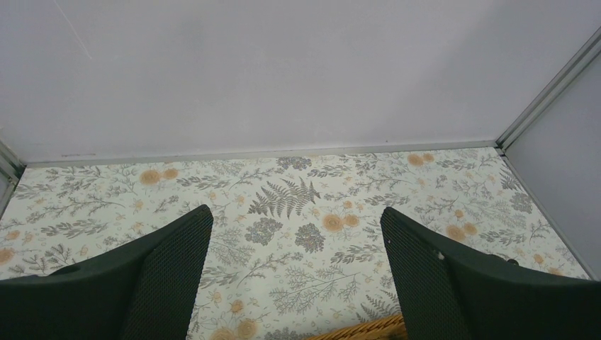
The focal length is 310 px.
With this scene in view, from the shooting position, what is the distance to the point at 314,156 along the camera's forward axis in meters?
0.724

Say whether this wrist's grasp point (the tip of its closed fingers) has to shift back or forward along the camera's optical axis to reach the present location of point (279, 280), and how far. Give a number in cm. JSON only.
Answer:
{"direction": "forward", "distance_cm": 38.4}

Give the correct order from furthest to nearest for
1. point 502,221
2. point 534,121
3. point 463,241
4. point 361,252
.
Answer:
point 534,121
point 502,221
point 463,241
point 361,252

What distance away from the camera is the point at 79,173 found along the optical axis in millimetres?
613

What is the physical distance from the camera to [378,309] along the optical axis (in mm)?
522

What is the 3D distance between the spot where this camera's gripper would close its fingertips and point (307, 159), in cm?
57.0

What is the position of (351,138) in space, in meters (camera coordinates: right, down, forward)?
(0.121, -0.085, 0.742)

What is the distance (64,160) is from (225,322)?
48.0cm

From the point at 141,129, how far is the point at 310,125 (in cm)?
34.8

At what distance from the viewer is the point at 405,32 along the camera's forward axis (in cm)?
54.2

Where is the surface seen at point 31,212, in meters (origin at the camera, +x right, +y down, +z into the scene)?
(-0.494, 0.071, 0.550)

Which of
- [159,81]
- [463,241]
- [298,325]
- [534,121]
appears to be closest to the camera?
[298,325]

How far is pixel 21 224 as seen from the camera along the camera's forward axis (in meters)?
0.534

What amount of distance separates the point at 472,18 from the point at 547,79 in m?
0.316

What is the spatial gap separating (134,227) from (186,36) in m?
0.349

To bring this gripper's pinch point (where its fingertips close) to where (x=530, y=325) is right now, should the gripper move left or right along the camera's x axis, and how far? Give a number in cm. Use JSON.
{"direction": "right", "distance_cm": 4.6}

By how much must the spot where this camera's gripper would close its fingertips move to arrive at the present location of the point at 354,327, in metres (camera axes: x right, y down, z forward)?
(0.079, 0.207, 0.294)

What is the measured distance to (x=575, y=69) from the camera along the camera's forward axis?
666 millimetres

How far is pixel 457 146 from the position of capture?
32.04 inches

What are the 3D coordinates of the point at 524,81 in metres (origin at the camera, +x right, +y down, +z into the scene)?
(0.510, -0.212, 0.692)

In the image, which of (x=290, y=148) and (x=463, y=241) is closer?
(x=463, y=241)

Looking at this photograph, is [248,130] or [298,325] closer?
[298,325]

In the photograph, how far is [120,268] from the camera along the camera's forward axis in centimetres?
7.4

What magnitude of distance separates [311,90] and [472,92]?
382mm

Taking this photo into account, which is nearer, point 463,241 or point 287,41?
point 287,41

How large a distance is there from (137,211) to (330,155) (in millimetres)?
428

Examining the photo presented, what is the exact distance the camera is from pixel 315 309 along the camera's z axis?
1.671 ft
